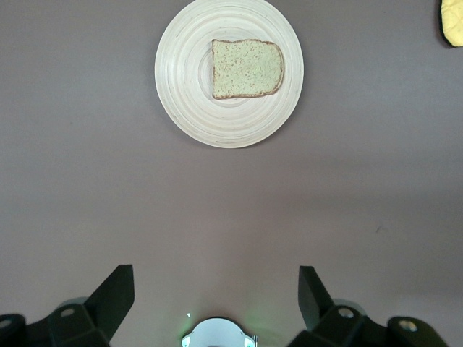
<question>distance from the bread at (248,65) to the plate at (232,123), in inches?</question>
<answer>5 inches</answer>
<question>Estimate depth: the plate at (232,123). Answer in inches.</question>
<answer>24 inches</answer>
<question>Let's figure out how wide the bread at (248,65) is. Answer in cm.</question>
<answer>14 centimetres</answer>
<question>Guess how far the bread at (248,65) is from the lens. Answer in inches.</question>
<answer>23 inches</answer>
